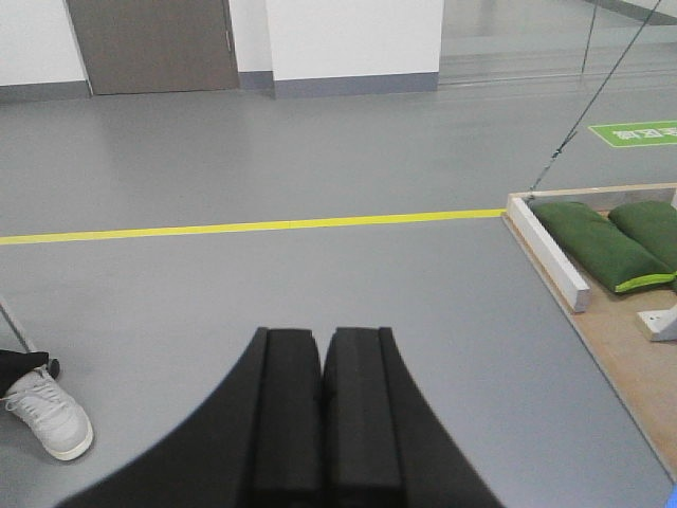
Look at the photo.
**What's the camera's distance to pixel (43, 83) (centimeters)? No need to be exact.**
320 centimeters

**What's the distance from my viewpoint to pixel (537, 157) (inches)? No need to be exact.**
88 inches

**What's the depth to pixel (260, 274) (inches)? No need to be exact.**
64 inches

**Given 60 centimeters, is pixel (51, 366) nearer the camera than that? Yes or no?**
No

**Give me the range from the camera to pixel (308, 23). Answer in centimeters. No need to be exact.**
284 centimeters

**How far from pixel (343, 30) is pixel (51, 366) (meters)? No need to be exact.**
2.26 meters

